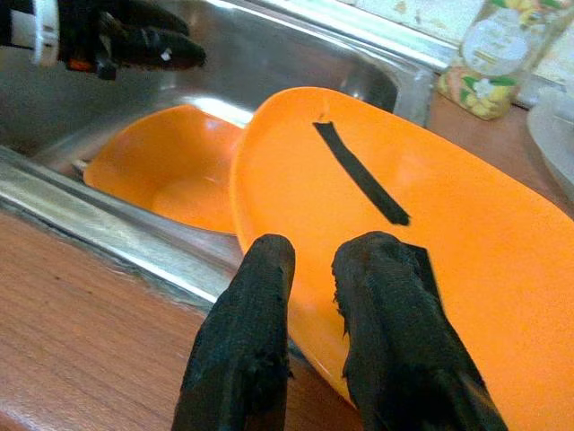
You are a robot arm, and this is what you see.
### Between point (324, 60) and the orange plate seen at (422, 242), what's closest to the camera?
The orange plate seen at (422, 242) sits closer.

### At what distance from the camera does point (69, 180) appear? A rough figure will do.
That's 19 centimeters.

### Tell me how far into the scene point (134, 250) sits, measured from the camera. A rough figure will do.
16 centimeters, roughly.

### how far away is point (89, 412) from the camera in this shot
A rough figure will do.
Around 12 centimeters.

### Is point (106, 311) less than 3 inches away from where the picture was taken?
no

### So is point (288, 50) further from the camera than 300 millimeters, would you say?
yes

